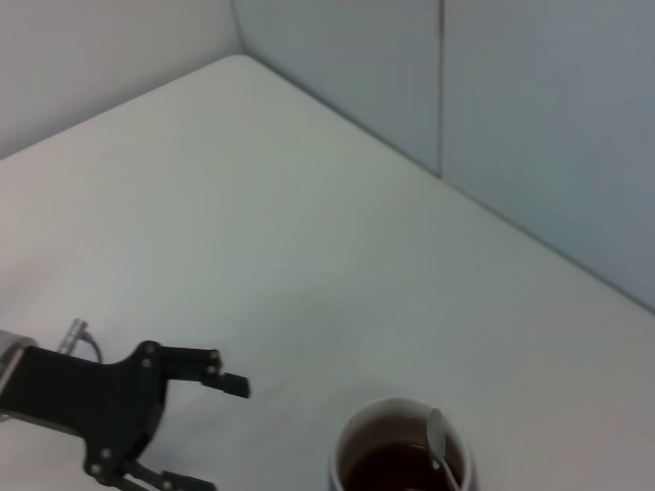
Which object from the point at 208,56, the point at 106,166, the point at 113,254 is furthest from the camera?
the point at 208,56

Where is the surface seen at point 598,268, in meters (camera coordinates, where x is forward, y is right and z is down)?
(0.525, 0.221, 0.018)

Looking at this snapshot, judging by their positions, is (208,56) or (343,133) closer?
(343,133)

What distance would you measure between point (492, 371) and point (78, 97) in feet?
1.963

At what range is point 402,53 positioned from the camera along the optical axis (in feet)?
1.875

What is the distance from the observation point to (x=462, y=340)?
50.2cm

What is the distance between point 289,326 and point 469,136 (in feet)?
0.771

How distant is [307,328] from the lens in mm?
525

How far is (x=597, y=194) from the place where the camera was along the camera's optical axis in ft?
1.573

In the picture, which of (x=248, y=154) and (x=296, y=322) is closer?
(x=296, y=322)

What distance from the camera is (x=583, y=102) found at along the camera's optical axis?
44.0 centimetres

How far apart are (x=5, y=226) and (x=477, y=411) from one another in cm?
50.8

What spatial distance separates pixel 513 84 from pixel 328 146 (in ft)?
0.845

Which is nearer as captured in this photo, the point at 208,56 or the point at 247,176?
the point at 247,176

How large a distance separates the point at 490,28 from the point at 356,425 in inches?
12.05

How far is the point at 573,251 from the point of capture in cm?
53.5

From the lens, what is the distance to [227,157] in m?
0.701

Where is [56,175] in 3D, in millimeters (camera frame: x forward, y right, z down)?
(704, -312, -80)

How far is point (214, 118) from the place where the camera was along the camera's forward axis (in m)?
0.755

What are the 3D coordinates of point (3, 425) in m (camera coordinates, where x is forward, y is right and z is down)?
(0.491, -0.260, 0.140)

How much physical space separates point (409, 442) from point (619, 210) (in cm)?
23.5

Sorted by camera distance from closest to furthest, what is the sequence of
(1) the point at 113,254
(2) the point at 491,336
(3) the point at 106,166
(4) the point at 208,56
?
(2) the point at 491,336 < (1) the point at 113,254 < (3) the point at 106,166 < (4) the point at 208,56

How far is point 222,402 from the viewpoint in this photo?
48.5 cm
